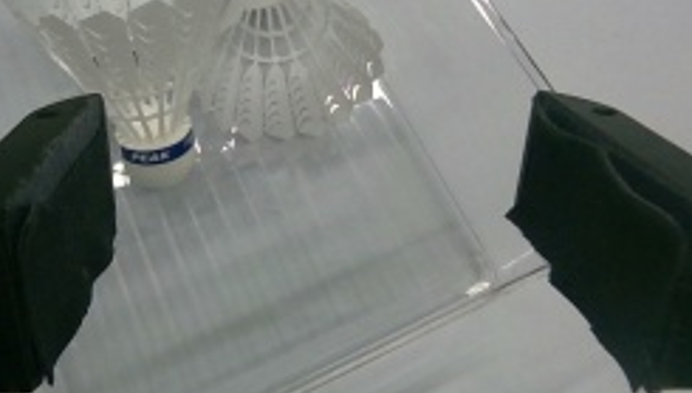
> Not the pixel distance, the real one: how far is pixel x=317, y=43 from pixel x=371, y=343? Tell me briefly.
About 11.2 centimeters, straight-line.
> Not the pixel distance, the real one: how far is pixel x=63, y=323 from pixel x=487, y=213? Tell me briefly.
About 18.3 centimeters, straight-line.
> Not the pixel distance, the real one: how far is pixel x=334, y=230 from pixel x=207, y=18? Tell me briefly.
About 9.3 centimeters, straight-line.
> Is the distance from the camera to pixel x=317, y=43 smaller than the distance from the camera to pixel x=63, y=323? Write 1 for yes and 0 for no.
0
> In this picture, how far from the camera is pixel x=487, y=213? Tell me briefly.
Looks like 24.1 centimeters.
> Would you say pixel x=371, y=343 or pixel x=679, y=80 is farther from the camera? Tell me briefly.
Probably pixel x=679, y=80.
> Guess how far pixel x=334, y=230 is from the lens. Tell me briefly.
It's 22.4 centimeters away.
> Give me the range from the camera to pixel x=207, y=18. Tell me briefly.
I'd estimate 16.1 centimeters.
